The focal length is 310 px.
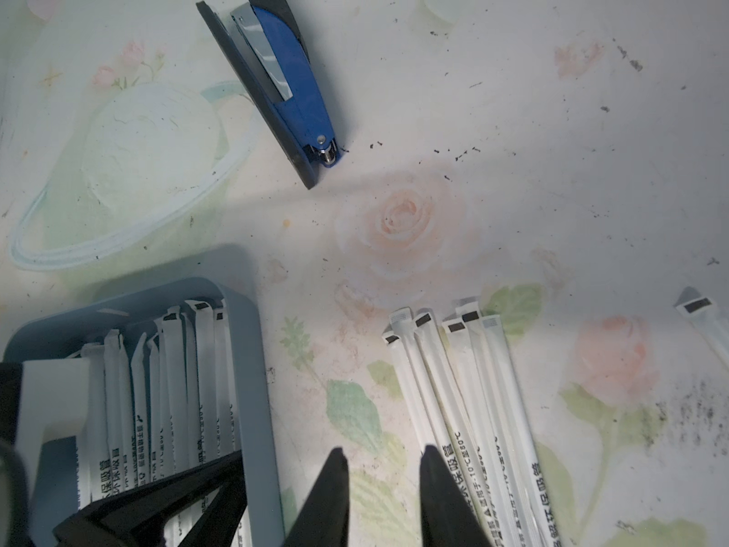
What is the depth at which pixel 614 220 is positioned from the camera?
0.19 meters

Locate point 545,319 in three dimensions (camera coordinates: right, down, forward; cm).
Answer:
(11.3, 2.7, 18.7)

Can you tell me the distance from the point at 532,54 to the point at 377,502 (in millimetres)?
302

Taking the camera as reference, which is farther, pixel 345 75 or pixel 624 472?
pixel 345 75

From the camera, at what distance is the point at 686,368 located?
16.5 cm

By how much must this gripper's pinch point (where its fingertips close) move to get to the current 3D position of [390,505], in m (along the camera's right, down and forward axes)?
(0.013, 0.084, 0.097)

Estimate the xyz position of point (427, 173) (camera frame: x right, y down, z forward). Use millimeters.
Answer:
(46, -66, 220)

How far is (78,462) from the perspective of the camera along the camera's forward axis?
0.24 m

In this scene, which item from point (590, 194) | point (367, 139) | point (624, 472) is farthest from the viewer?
point (367, 139)

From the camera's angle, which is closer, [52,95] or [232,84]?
[232,84]

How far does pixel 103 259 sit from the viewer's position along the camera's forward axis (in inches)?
10.99

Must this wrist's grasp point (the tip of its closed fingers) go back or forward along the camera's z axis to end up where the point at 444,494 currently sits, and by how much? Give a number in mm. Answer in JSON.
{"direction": "back", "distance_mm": 23}

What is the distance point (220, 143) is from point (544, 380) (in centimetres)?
29.7

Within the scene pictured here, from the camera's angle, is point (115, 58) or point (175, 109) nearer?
point (175, 109)

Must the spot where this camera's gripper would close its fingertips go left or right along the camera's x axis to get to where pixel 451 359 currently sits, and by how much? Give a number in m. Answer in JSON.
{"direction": "right", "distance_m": 0.053}

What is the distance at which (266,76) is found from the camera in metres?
0.24

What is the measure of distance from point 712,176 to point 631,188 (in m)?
0.04

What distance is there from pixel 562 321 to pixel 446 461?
0.351 ft

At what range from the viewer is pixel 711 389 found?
0.16 metres

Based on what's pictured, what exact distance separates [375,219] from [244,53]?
164mm

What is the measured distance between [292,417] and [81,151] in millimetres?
315

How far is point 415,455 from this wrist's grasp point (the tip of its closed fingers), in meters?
0.12

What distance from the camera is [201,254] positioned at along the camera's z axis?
25.4 centimetres

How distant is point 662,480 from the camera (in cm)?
15.9

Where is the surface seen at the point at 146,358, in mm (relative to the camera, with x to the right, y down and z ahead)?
(-169, 62, 243)

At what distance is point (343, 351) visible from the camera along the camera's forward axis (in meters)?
0.21

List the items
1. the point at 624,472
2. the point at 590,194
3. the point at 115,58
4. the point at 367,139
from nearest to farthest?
the point at 624,472
the point at 590,194
the point at 367,139
the point at 115,58
